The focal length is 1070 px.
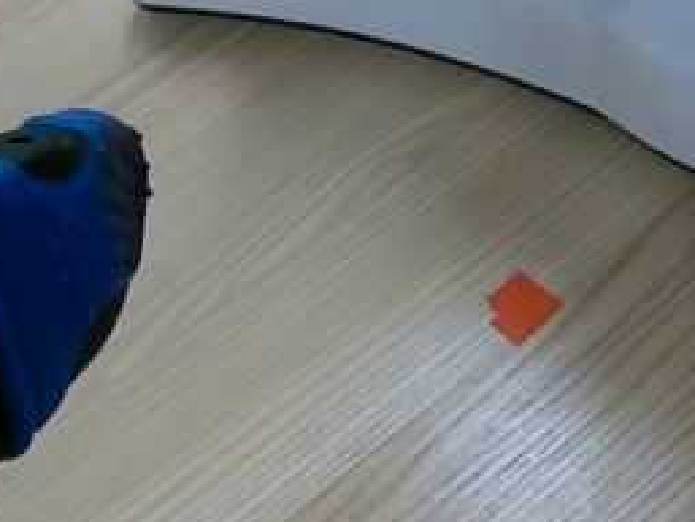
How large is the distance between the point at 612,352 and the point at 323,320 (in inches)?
3.58

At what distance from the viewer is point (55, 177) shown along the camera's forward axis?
0.10 m

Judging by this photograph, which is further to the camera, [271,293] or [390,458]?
[271,293]

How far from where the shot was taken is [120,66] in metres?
0.43

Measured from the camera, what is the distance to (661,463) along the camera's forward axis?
0.950 ft

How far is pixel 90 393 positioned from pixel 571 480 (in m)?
0.15

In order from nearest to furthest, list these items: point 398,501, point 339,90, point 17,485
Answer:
1. point 398,501
2. point 17,485
3. point 339,90

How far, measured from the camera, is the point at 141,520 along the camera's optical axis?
0.32 metres

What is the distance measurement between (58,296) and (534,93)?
28.6 cm

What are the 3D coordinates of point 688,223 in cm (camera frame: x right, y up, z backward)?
(10.7, 1.2, -32.5)

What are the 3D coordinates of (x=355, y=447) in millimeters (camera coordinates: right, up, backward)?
(3, -54, -316)

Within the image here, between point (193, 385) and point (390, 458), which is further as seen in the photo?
point (193, 385)

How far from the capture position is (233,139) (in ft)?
1.28

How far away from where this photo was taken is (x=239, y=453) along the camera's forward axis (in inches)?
12.80

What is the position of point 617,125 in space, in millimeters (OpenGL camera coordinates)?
(86, 43, -331)

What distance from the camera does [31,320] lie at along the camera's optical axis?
101 millimetres

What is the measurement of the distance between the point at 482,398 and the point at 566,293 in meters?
0.04

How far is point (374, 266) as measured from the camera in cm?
34.7

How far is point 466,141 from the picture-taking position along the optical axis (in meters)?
0.36

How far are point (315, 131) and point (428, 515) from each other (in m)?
0.15

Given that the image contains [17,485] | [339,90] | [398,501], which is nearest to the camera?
[398,501]
